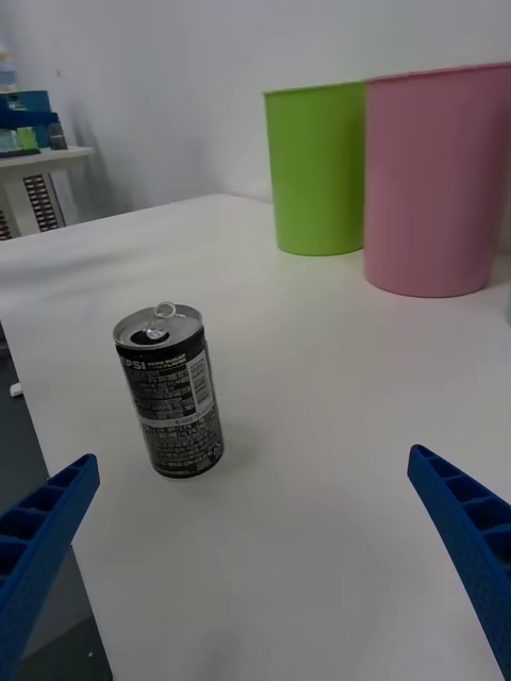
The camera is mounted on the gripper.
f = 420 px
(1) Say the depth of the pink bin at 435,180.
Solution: 41cm
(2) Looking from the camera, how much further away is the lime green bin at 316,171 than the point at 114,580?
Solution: 35cm
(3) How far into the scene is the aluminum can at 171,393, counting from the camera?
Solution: 24cm
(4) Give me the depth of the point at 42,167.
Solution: 146cm
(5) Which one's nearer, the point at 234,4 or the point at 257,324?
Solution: The point at 257,324
